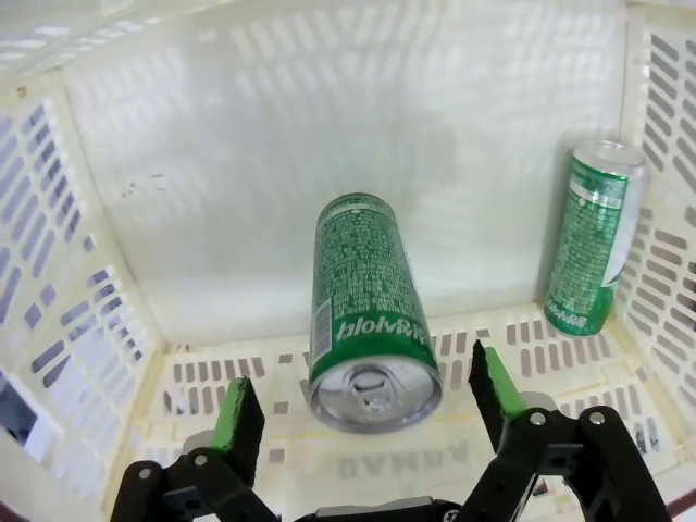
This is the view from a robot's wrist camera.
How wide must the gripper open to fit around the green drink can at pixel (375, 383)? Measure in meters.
Somewhere near 0.047 m.

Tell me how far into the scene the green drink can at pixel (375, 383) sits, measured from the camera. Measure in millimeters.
I'd estimate 140 mm.

